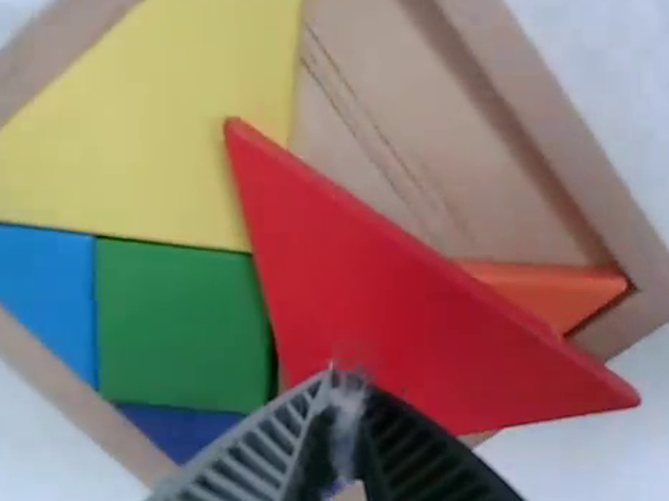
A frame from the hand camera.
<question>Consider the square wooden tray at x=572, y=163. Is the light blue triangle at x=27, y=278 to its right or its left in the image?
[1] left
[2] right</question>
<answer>[1] left</answer>
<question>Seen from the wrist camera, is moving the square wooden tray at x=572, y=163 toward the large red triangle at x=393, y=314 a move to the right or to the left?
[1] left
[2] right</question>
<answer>[1] left</answer>
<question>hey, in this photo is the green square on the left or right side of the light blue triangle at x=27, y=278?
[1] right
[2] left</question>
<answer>[1] right</answer>
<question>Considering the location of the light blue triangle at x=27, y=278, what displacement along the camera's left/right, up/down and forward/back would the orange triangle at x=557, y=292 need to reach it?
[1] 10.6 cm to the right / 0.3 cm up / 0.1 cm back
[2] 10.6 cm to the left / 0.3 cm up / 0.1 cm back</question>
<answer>[2] 10.6 cm to the left / 0.3 cm up / 0.1 cm back</answer>
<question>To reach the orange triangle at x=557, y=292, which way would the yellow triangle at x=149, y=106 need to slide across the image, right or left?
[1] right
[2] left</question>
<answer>[1] right</answer>
